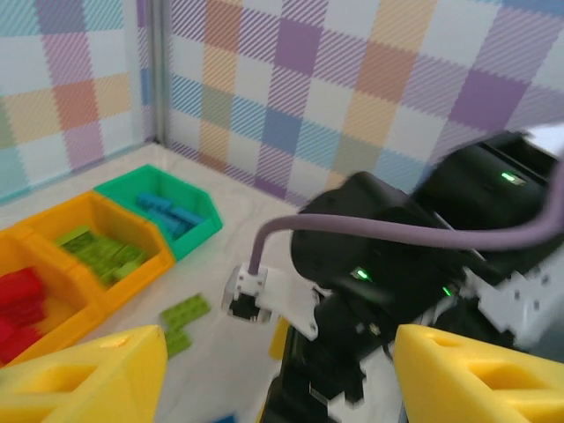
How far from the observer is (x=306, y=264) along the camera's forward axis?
203 millimetres

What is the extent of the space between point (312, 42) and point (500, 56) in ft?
1.030

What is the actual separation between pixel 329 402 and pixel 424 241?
0.159 metres

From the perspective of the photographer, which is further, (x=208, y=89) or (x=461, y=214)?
(x=208, y=89)

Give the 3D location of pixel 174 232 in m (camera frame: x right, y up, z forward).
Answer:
(-0.172, -0.033, 0.580)

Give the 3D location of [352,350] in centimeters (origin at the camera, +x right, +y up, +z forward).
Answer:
(5.6, -10.2, 25.5)

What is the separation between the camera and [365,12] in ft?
1.916

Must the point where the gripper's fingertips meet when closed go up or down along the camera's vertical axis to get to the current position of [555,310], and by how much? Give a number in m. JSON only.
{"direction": "down", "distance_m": 0.061}

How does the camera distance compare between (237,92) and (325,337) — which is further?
(237,92)

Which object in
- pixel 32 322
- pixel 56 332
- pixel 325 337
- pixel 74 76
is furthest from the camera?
pixel 74 76

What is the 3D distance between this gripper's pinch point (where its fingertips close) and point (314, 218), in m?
0.093

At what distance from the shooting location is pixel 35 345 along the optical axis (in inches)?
14.56

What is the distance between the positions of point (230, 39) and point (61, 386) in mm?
768

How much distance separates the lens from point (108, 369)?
66 millimetres

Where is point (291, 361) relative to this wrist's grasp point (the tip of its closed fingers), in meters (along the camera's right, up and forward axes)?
(0.009, -0.071, 0.153)

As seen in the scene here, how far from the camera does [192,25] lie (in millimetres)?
750

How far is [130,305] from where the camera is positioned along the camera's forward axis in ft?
1.580

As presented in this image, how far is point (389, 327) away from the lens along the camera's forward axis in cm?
24.5

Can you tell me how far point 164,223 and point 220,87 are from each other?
0.370 metres

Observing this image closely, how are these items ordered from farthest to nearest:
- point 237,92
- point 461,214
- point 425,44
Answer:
point 237,92
point 425,44
point 461,214

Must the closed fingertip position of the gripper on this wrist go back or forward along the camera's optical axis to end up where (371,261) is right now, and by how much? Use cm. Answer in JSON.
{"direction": "forward", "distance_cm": 9.4}

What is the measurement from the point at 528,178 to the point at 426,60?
1.474 feet

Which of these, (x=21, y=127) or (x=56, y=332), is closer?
(x=56, y=332)

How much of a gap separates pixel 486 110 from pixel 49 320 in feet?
2.359

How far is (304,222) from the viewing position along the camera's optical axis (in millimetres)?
181

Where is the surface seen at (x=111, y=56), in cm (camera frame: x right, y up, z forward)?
(-34.5, 32.5, 71.5)

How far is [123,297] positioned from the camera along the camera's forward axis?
45.1 centimetres
